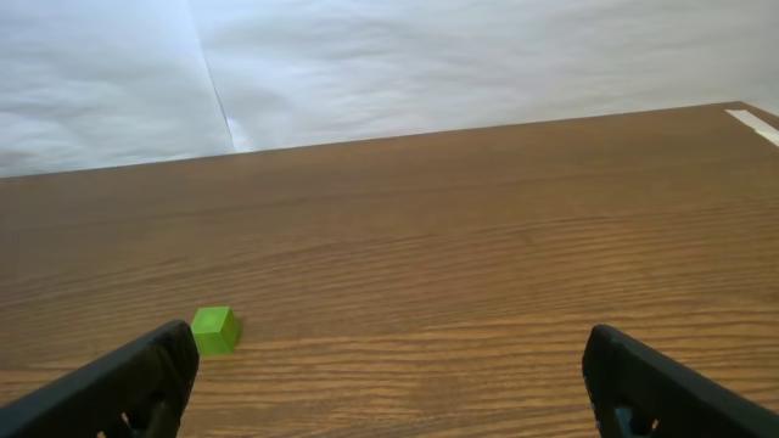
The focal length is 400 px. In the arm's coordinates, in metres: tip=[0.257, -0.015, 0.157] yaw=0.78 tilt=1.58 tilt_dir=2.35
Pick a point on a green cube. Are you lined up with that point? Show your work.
Green cube: at (214, 323)
Where the gripper would land if it went straight down: below the picture
Offset right in the picture ≈ -0.157 m
Offset up in the picture ≈ 0.133 m
Picture right, in the arm's axes = (cos(yaw), sin(yaw)) = (cos(0.78), sin(0.78)) = (0.711, 0.703)
Picture up, in the arm's axes = (-sin(yaw), cos(yaw)) = (-0.703, 0.711)
Move = offset right × picture right + offset up × picture up = -0.157 × (0.711, 0.703) + 0.133 × (-0.703, 0.711) = (-0.205, -0.016) m
Target = tip + move = (0.257, -0.015) + (-0.205, -0.016) = (0.052, -0.031) m
Length of the move = √((-0.205)² + (-0.016)²) = 0.206 m
Lined up (within 0.02 m)? 0.206 ≥ 0.02, so no
